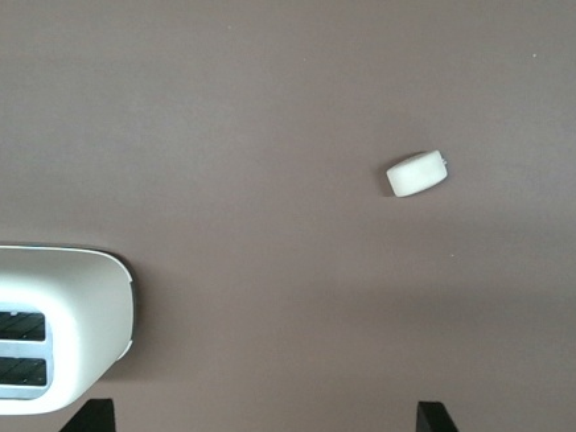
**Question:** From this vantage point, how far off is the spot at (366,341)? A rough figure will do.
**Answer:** around 60 cm

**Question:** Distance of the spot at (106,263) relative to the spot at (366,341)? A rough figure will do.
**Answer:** around 31 cm

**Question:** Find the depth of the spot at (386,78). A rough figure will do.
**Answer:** around 59 cm

